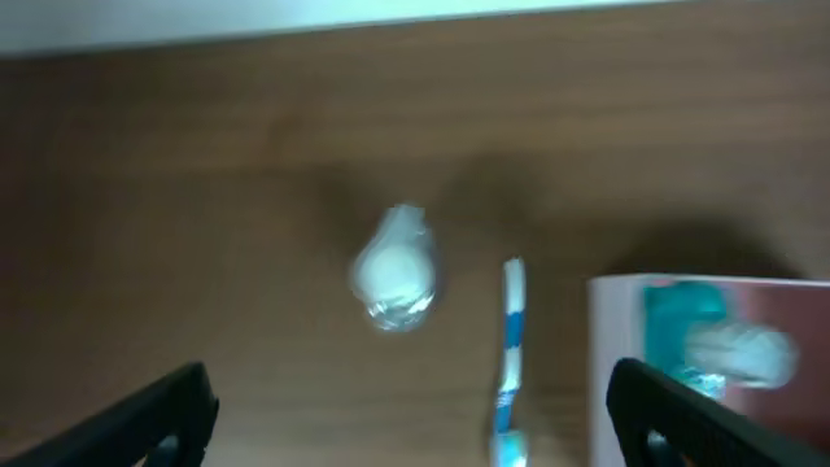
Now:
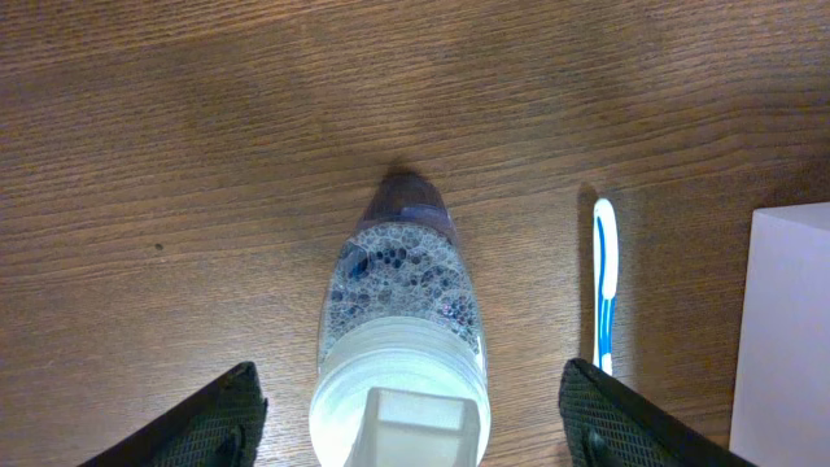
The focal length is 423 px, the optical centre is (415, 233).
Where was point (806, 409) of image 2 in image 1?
[608, 379]
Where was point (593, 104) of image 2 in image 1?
[510, 216]
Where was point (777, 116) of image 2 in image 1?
[601, 234]
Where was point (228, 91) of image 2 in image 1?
[342, 186]
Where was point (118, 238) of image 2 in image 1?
[266, 246]
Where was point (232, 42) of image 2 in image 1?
[349, 167]
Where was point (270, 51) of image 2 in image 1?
[365, 172]
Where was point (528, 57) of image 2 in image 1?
[481, 191]
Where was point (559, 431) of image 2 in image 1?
[484, 407]
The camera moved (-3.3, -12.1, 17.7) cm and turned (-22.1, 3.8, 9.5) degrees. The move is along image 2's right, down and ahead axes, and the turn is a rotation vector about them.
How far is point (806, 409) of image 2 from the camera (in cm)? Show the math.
In image 1: (608, 379)
Lens distortion: small
Corrected for the turn = (608, 379) rotated by (22.1, -3.8, -9.5) degrees = (575, 181)
Parallax in x = 575 - 806 = -231 px
Pixels from centre = 575 - 415 = 160 px
Depth = (focal length * move right - pixels from centre * move ahead) / parallax = (423 * (-3.3) - 160 * 17.7) / (-231) = (-1395.9 - 2832) / (-231) = -4227.9 / (-231) = 18.3 cm
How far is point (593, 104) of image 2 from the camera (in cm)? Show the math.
In image 1: (510, 216)
Lens distortion: small
Corrected for the turn = (510, 216) rotated by (22.1, -3.8, -9.5) degrees = (470, 28)
Parallax in x = 470 - 593 = -123 px
Pixels from centre = 470 - 415 = 55 px
Depth = (focal length * move right - pixels from centre * move ahead) / parallax = (423 * (-3.3) - 55 * 17.7) / (-123) = (-1395.9 - 973.5) / (-123) = -2369.4 / (-123) = 19.3 cm
